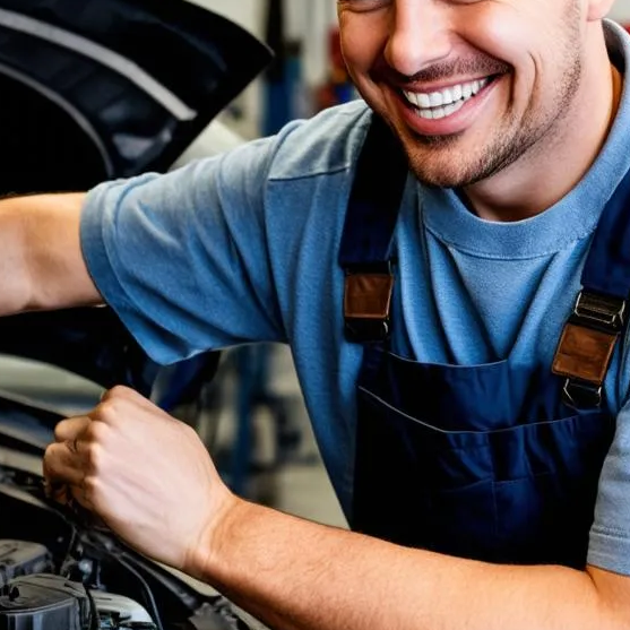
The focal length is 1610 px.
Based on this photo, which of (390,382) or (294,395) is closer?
(390,382)

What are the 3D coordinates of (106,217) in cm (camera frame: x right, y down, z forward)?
(-24, -11, 186)

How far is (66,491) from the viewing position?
1.68 meters

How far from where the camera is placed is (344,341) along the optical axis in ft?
5.50

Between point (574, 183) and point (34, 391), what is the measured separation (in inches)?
112

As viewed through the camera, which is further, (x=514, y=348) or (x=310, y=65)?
(x=310, y=65)

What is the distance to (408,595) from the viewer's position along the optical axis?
1395 millimetres

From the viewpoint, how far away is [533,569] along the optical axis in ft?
4.56

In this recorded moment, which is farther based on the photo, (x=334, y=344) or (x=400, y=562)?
(x=334, y=344)

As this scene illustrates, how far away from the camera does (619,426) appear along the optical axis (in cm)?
141

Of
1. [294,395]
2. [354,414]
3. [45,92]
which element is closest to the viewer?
[354,414]

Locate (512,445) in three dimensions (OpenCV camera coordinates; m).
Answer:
(0.19, 0.12, 1.50)

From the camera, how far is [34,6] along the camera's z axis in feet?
7.42

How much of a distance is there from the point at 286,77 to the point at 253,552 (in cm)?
400

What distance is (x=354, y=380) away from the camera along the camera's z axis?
5.54 ft

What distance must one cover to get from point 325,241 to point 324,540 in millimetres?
382

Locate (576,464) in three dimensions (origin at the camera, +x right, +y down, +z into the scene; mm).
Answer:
(243, 139, 1494)

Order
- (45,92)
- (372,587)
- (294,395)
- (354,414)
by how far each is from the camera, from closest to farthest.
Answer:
1. (372,587)
2. (354,414)
3. (45,92)
4. (294,395)

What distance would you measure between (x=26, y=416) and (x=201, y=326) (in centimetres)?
71

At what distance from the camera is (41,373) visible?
13.8ft

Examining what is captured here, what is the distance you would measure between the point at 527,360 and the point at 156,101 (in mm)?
917

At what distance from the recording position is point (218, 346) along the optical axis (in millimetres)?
1958

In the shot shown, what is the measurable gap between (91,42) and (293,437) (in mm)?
2989
